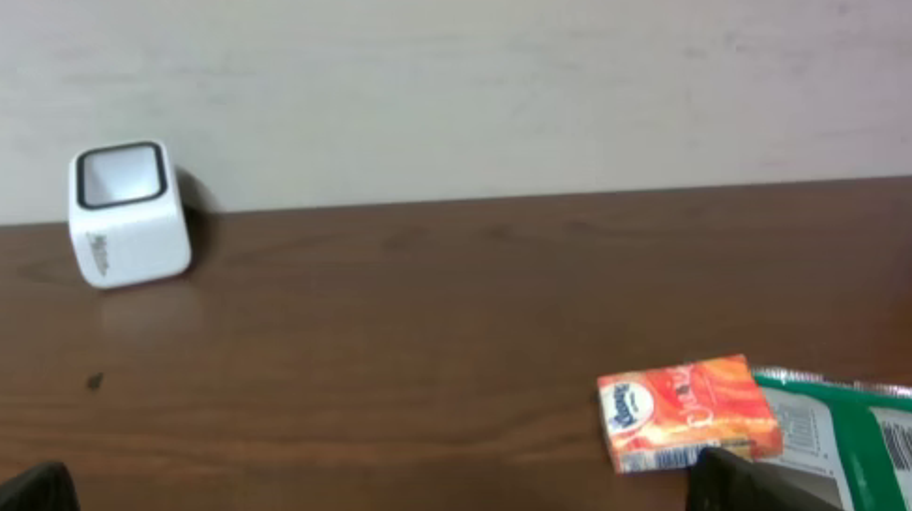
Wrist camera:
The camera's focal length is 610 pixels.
Q1. The small white box — how wide is it in reality? Round it.
A1. Roughly 9 centimetres.

Q2. The small white box and the orange tissue pack at 686,408: which one is nearer to the camera?
A2. The orange tissue pack.

